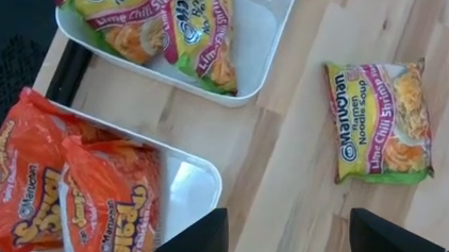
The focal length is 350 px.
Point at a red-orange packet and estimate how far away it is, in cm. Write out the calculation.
Location: (16, 224)
Opposite edges: (0, 251), (64, 112)
Apparent size = √((64 − 0)² + (251 − 112)²) = 153 px
True size ≈ 12.6 cm
Depth = focal length × true size / apparent size = 350 × 12.6 / 153 = 28.8 cm
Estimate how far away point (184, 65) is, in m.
0.282
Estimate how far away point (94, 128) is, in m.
0.334
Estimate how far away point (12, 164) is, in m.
0.280
